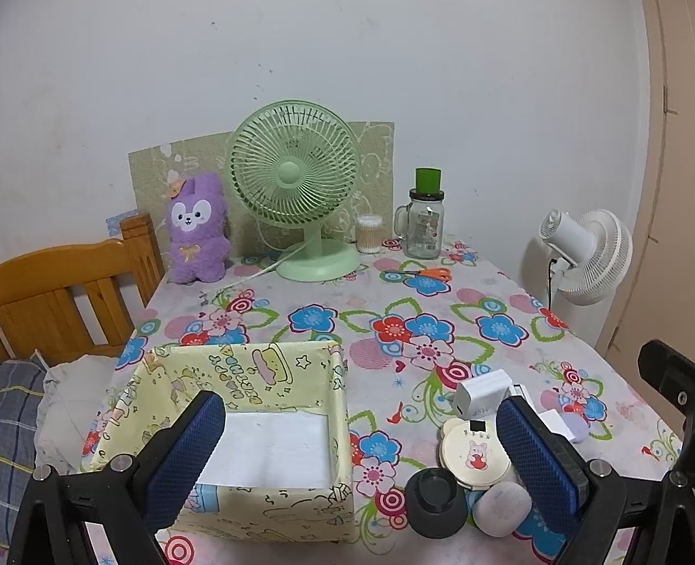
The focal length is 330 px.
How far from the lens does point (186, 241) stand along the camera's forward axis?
0.589m

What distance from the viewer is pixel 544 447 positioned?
0.072 m

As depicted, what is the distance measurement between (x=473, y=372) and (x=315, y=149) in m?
0.385

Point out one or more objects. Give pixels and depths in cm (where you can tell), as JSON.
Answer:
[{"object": "yellow patterned box", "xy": [249, 434], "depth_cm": 29.7}, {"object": "purple plush", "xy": [195, 231], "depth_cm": 58.9}, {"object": "glass jar", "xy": [425, 225]}, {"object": "green desk fan", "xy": [295, 187], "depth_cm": 48.7}, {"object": "cotton-swab tub", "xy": [369, 232], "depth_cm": 70.1}]

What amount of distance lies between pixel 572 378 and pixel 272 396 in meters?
0.372

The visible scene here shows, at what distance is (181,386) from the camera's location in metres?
0.302

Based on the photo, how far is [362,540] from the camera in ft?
0.685

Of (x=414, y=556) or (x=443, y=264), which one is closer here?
(x=414, y=556)

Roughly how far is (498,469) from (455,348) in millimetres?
198

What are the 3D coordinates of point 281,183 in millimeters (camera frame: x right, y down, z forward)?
(-101, -152, 482)

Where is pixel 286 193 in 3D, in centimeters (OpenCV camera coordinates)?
(-9.5, -13.8, 49.4)

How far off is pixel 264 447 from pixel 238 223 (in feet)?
1.751

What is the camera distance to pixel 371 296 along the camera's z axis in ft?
1.818

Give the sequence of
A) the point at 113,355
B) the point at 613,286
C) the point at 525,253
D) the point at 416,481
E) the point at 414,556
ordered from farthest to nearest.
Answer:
the point at 525,253 → the point at 113,355 → the point at 613,286 → the point at 416,481 → the point at 414,556

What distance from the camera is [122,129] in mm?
540

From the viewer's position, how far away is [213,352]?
28.9 cm

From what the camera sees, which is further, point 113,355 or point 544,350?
point 113,355

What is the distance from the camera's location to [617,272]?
24.66 inches
